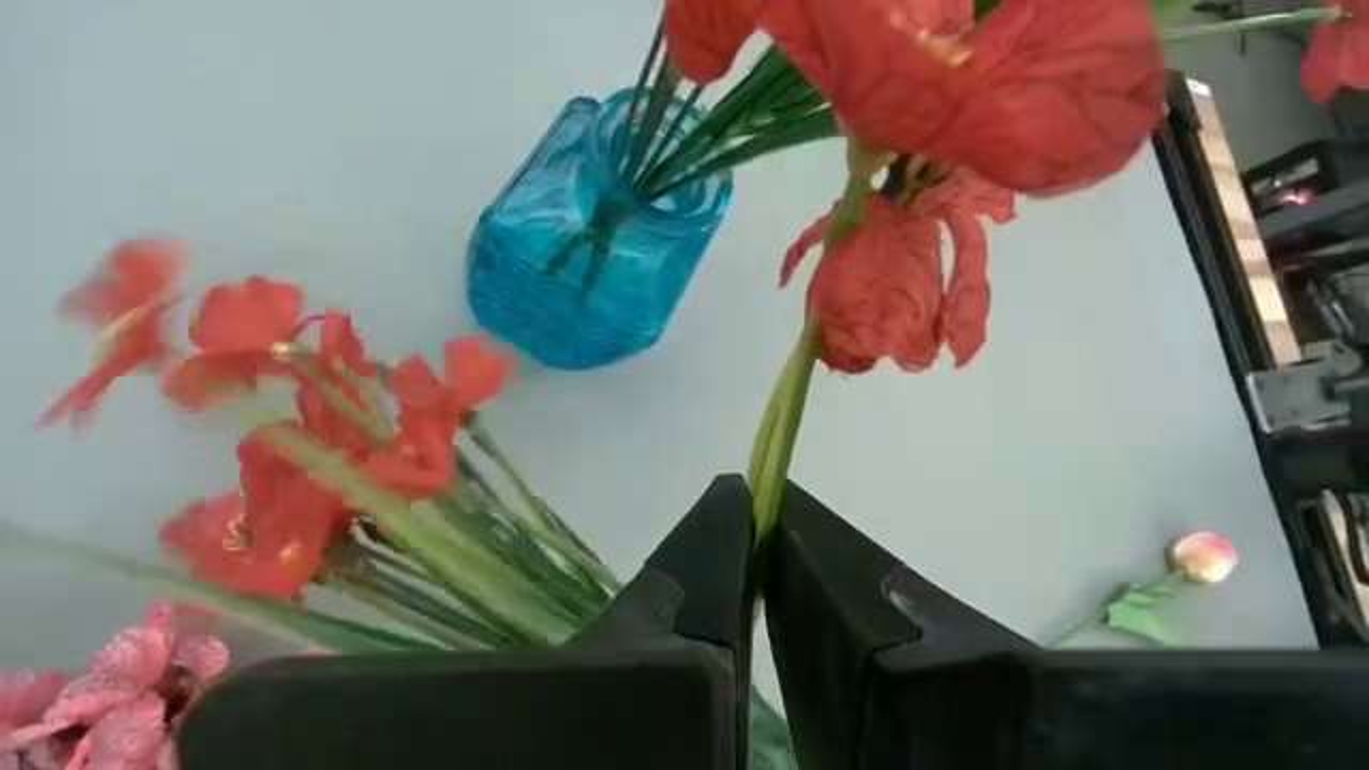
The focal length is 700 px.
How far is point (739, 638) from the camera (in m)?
0.062
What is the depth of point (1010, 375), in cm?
45.4
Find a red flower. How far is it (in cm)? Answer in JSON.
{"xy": [120, 300], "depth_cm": 23.5}
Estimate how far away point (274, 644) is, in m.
0.231
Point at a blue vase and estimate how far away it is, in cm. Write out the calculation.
Pixel: (582, 257)
Edges: (514, 176), (677, 300)
Size in pixels = √((677 − 514)² + (300 − 176)²) = 205 px
Real size ≈ 6.6 cm
Distance = focal length × real size ÷ size in pixels = 700 × 6.6 ÷ 205 = 22.5 cm
